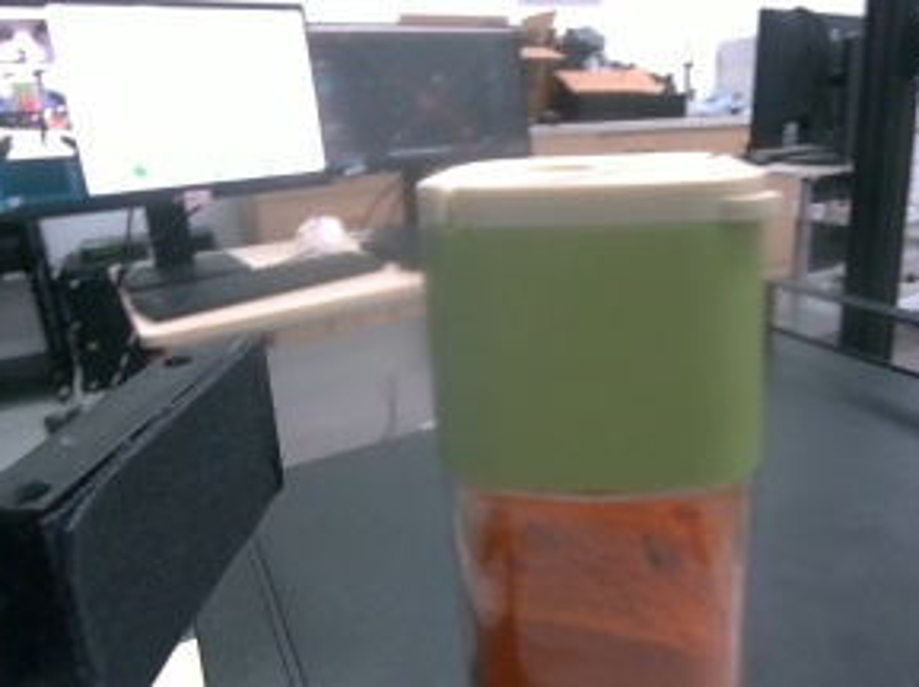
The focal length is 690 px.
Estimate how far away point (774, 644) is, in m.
0.186
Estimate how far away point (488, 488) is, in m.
0.124
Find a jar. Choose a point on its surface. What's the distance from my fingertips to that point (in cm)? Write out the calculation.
Where the fingertips would meet: at (600, 352), depth ≈ 11.4 cm
Jar: at (596, 402), depth ≈ 11.5 cm
Ahead = object depth - fingertip depth = 11.5 - 11.4 = 0.1 cm
Right of the fingertips ≈ -0.1 cm
Down from the fingertips ≈ 0.8 cm
Straight-line distance = √(ahead² + right² + down²) = √(0.1² + (-0.1)² + 0.8²) = 0.8 cm
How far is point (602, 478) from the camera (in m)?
0.119
